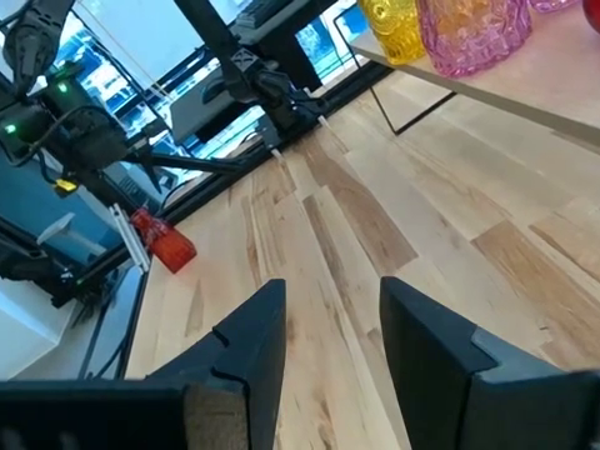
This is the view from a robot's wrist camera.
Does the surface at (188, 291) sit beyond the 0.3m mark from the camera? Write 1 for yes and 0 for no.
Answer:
1
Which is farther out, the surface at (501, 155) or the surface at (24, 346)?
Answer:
surface at (24, 346)
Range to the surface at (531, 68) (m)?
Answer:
0.244
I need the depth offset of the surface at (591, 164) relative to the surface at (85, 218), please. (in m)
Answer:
-1.725
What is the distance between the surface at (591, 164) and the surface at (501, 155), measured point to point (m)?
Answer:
0.088
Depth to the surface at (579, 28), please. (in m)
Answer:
0.245
